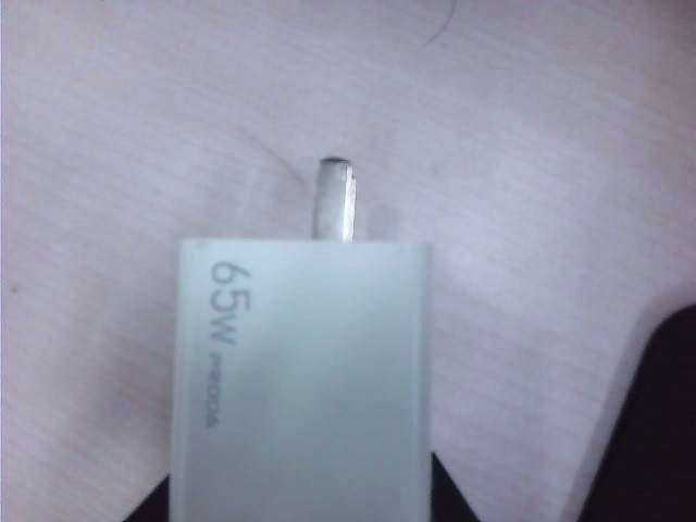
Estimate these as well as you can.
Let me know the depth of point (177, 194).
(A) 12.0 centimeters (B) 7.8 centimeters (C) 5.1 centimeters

(A)

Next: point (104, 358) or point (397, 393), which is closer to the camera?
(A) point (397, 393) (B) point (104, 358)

(A)

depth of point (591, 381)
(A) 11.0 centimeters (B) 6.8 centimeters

(A)

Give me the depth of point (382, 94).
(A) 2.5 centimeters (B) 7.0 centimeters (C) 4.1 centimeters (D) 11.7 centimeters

(D)

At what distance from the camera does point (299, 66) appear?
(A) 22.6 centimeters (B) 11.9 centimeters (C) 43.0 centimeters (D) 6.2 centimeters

(B)

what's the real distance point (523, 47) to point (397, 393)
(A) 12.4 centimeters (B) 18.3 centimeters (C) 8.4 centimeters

(C)

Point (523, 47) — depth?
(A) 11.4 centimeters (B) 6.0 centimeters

(A)

